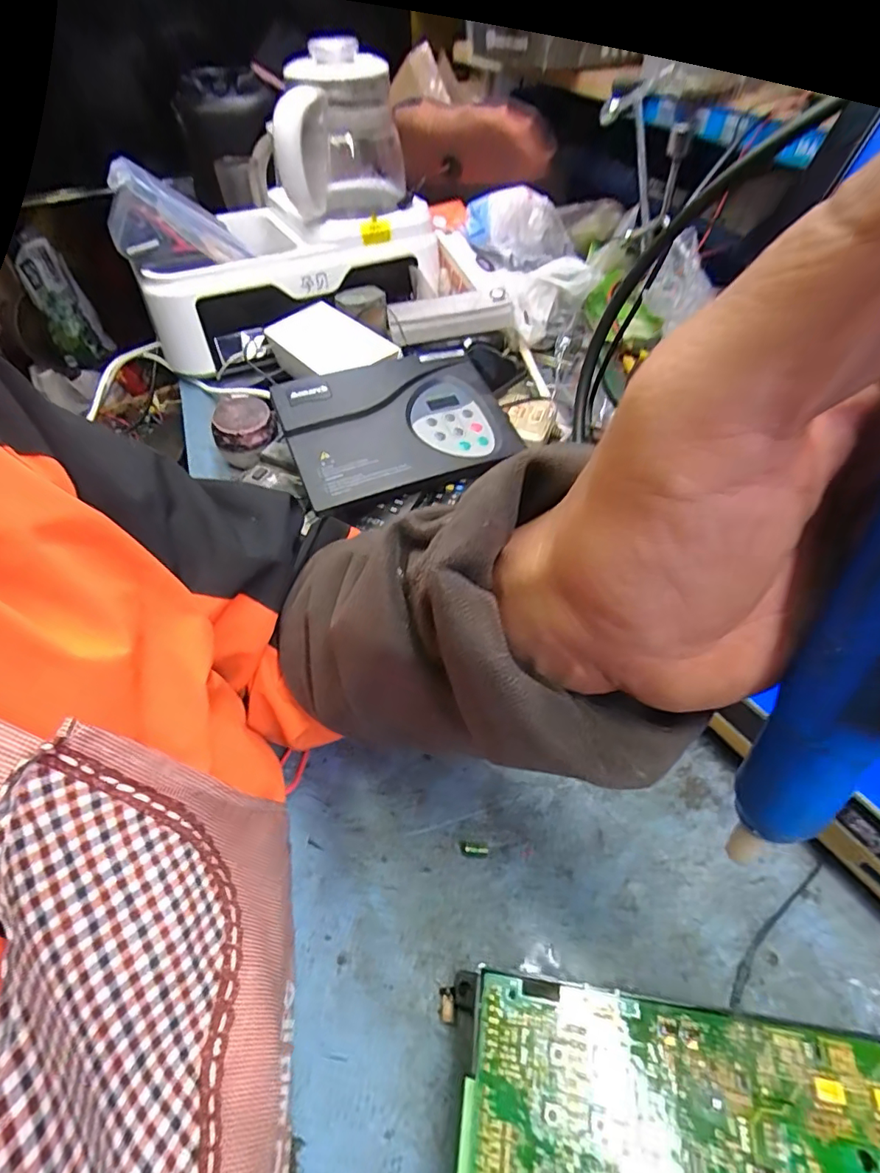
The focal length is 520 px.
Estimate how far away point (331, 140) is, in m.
0.511
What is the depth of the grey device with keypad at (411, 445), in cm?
48.4
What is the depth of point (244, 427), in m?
0.513
